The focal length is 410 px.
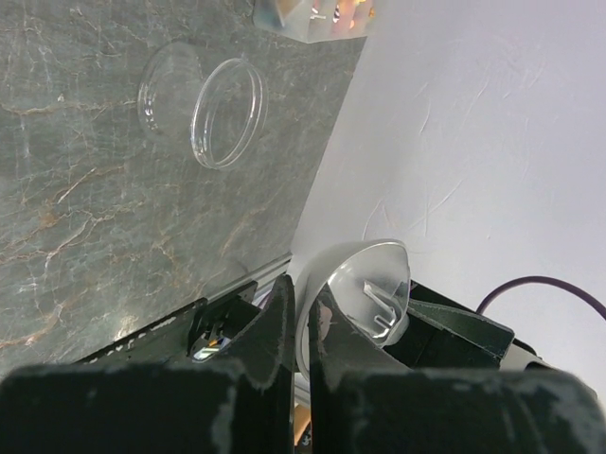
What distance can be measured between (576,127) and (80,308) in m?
0.83

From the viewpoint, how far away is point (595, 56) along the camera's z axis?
28.39 inches

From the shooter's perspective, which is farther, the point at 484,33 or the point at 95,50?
the point at 484,33

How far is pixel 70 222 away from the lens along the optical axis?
10.92 inches

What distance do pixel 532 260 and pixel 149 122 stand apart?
75.0 cm

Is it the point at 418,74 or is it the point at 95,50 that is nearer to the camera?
the point at 95,50

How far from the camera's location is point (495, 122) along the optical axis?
77.7 centimetres

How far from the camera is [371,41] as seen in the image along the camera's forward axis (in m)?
0.82

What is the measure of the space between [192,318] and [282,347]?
0.48 meters

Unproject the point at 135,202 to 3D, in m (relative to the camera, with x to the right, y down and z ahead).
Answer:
(-0.136, -0.020, 0.335)

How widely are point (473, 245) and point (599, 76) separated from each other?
37.5 centimetres

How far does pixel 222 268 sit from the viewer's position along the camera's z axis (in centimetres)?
56.8

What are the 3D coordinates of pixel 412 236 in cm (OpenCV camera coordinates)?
(22.6, 2.1, 84.3)

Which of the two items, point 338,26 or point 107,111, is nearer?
point 107,111

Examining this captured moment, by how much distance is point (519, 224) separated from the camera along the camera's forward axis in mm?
785

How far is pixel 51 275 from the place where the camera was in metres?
0.28

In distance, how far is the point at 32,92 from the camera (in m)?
0.22

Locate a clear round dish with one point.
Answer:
[229,113]
